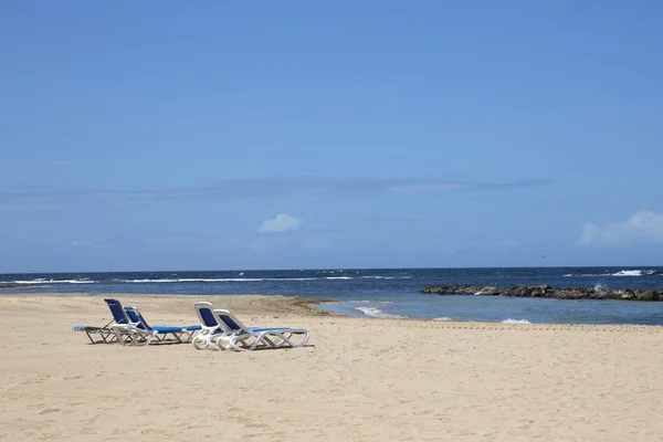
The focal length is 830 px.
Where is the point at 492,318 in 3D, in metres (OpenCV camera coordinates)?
(5.51, 3.35, 28.55)

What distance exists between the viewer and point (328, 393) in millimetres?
9305

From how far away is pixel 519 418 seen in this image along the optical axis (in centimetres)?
787

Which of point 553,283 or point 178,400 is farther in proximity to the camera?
point 553,283

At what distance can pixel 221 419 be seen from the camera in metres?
7.86

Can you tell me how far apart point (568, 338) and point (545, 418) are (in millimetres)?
8642

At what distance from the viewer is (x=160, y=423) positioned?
764 centimetres

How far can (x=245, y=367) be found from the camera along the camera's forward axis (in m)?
11.7

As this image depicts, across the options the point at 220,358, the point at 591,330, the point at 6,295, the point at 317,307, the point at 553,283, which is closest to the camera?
the point at 220,358

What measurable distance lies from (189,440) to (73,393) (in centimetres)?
280

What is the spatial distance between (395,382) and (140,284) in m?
71.1

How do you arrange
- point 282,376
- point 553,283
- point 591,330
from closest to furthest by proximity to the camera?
point 282,376 < point 591,330 < point 553,283

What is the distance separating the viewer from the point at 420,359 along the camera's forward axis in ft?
40.8

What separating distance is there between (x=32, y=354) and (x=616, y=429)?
9244 mm

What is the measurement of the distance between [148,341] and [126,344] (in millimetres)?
541

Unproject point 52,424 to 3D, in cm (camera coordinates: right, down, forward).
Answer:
(-252, 184, 753)

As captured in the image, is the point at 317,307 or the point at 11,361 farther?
the point at 317,307

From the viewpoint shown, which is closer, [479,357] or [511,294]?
[479,357]

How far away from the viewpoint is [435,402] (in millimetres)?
8758

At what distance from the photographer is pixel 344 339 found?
1577 cm

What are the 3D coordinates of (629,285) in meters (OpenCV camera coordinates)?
(21.63, 4.70, 60.47)

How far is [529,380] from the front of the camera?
10.3 metres

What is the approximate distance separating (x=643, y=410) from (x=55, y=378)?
6897 millimetres
